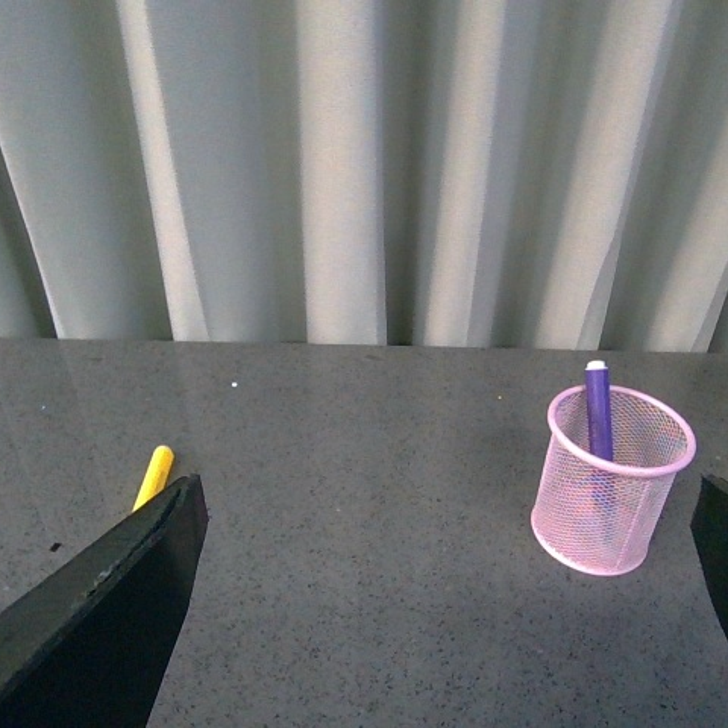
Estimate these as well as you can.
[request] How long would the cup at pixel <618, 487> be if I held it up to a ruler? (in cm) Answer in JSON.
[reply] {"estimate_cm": 12.5}
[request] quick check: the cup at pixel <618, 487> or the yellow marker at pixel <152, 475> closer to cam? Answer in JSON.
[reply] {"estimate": "cup"}
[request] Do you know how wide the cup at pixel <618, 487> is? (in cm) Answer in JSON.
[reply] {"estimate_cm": 7.6}
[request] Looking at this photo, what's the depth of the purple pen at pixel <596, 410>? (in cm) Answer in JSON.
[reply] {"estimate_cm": 40.2}
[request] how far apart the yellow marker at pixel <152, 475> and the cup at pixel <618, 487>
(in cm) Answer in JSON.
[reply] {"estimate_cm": 32.7}
